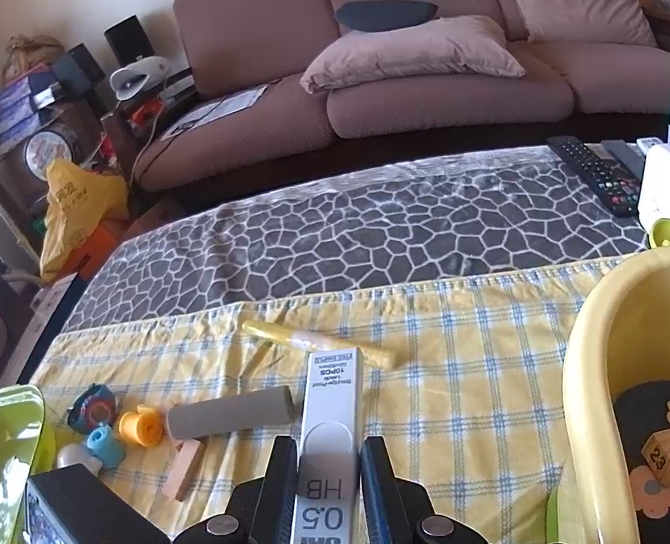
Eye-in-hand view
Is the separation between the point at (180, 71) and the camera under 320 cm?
Yes
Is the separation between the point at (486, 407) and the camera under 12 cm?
No
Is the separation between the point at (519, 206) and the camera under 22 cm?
No
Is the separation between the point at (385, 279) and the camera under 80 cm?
Yes
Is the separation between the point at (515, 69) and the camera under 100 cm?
Yes
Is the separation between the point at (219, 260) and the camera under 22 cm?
No
